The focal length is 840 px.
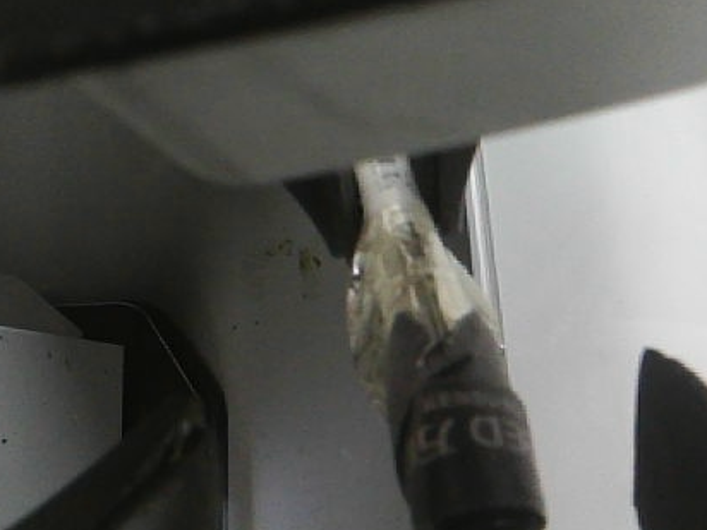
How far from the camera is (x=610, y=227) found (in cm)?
40.8

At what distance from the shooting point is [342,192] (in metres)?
0.173

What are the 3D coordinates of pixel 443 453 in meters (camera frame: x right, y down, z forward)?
(0.012, 0.026, 0.117)

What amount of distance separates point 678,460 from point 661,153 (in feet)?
1.044

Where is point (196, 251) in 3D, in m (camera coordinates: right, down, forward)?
(-0.222, -0.020, 1.224)

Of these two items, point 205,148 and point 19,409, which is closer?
point 205,148

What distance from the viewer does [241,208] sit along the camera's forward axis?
1247 millimetres

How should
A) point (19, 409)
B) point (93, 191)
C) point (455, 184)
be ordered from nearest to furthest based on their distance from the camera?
point (455, 184), point (19, 409), point (93, 191)

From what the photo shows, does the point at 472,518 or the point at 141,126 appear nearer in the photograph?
the point at 141,126

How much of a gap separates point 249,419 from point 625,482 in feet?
2.695

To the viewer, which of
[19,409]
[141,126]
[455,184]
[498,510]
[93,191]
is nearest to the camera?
[141,126]

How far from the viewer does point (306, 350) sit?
1.188 m

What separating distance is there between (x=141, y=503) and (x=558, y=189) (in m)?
0.379

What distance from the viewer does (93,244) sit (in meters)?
1.205

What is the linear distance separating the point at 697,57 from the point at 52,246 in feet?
3.961

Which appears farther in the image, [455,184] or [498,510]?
[455,184]

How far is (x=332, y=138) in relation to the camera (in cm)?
6.7

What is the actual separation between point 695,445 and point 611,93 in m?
0.045

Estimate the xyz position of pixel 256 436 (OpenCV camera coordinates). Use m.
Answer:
(-0.127, 0.227, 1.150)

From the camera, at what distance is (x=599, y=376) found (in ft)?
1.324

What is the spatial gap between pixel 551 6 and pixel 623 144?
37.3 cm

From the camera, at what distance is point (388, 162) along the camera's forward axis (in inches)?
7.13

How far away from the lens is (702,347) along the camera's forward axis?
14.10 inches
